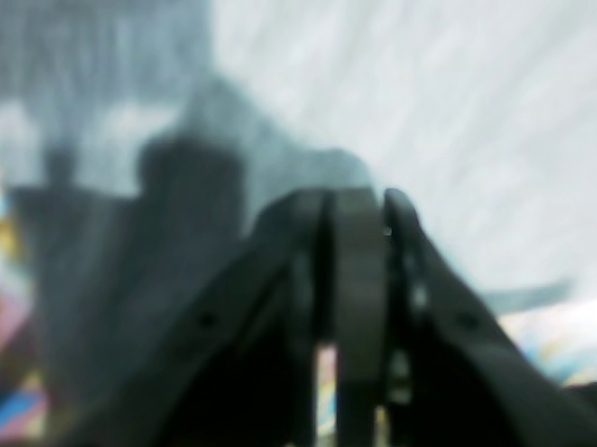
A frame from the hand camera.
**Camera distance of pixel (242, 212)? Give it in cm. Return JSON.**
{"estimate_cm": 13.9}

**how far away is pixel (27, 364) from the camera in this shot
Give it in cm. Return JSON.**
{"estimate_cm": 14.1}

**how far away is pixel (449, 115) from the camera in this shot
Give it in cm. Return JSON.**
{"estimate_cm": 13.9}

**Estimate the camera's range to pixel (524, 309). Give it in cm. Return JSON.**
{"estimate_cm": 15.1}

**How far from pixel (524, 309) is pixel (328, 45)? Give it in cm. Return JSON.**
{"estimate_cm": 8.1}

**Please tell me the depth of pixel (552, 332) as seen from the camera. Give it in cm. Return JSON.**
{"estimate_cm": 15.4}

